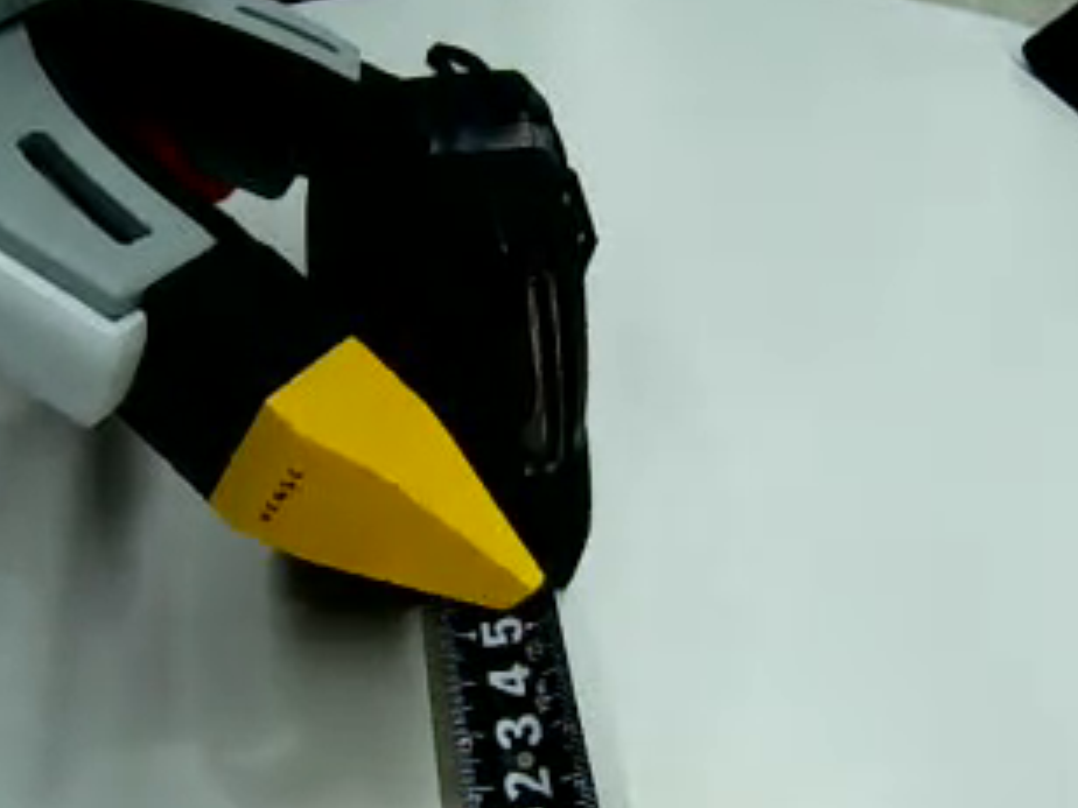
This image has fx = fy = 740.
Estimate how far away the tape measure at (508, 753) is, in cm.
11.9
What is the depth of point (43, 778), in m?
0.129
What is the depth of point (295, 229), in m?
0.238
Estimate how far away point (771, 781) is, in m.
0.134
